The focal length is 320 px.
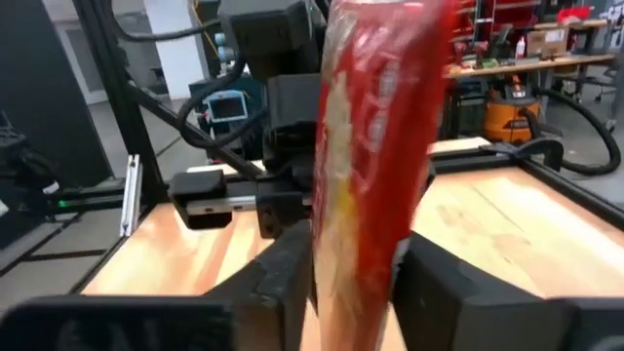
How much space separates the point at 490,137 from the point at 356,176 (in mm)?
3308

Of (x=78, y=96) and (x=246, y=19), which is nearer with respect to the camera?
(x=246, y=19)

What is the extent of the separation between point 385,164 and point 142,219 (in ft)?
2.03

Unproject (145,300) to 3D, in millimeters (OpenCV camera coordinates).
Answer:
(-19, 14, 35)

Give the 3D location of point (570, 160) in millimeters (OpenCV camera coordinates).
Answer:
(2050, -134, 2488)

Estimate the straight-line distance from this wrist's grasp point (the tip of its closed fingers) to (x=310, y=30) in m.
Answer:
0.16

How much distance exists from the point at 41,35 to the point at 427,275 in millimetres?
3631

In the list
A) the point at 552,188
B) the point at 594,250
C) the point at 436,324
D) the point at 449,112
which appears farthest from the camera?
the point at 449,112

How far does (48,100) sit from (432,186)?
3.24 m

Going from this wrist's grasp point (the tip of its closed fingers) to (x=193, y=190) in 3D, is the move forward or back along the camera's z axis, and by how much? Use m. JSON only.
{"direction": "forward", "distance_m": 0.088}

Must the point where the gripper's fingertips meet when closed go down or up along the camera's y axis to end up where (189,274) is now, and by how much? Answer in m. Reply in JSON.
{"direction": "down", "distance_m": 0.114}

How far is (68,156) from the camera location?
277.1 centimetres

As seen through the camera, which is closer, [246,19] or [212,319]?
[212,319]

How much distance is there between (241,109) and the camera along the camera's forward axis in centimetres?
257.5

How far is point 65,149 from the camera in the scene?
274.5cm

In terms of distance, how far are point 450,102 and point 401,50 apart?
10.301 ft

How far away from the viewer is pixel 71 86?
9.354 ft

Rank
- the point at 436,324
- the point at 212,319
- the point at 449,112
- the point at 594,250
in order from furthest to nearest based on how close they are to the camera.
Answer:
the point at 449,112 > the point at 594,250 > the point at 436,324 > the point at 212,319

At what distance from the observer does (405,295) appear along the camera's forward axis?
8.3 cm

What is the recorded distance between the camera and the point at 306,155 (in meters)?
0.22

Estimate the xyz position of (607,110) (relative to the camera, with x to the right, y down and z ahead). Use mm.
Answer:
(2875, -649, 3053)

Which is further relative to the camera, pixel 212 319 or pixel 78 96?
pixel 78 96

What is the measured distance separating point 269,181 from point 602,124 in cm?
344.4

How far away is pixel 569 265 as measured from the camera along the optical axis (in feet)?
1.21

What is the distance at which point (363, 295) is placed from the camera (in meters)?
0.08

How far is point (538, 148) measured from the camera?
601 millimetres

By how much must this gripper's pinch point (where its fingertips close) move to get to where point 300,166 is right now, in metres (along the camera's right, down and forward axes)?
(-0.019, -0.026, 0.103)
